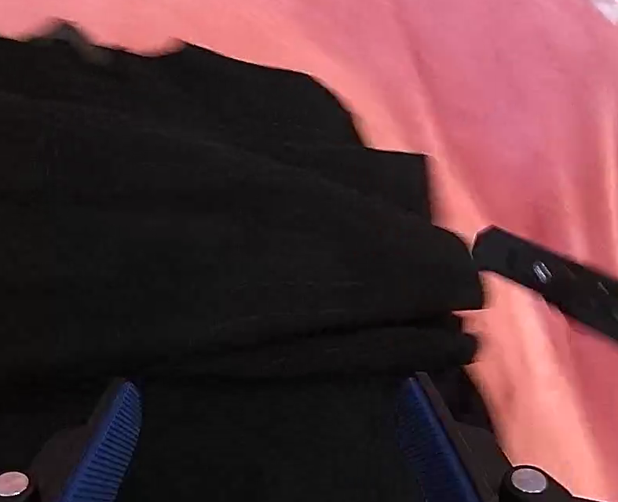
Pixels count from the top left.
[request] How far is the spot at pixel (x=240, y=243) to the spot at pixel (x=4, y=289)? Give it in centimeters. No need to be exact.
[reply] 10 centimeters
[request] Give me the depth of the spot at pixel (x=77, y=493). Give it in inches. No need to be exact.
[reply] 3 inches
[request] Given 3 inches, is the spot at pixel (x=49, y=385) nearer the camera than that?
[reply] No
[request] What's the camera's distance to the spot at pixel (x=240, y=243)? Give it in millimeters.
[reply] 201 millimeters
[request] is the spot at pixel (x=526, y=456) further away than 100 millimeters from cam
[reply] Yes
